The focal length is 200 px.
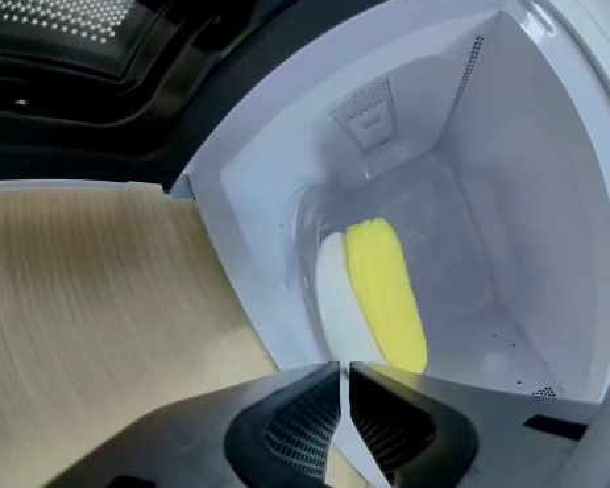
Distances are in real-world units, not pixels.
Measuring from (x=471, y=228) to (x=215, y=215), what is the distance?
31.5 cm

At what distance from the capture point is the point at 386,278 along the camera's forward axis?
0.425 feet

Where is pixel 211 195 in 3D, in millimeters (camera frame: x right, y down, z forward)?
(-57, -30, 119)

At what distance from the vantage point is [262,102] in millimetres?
81

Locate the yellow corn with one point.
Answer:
(386, 292)

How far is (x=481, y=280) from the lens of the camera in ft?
0.754

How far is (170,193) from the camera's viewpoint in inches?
4.70

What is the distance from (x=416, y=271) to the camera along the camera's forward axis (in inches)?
10.70

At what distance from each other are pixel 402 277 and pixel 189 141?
0.155 meters

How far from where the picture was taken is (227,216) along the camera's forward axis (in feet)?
0.388

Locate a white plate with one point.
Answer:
[330,300]

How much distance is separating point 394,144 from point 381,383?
25.5 cm

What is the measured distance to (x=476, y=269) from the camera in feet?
0.765

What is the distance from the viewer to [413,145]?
0.756 ft

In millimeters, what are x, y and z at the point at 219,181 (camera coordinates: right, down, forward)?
(-51, -37, 114)

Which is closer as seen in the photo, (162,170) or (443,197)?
(162,170)

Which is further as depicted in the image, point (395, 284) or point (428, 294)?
point (428, 294)

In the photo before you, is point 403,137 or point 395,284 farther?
point 403,137

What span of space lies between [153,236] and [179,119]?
2.54 inches
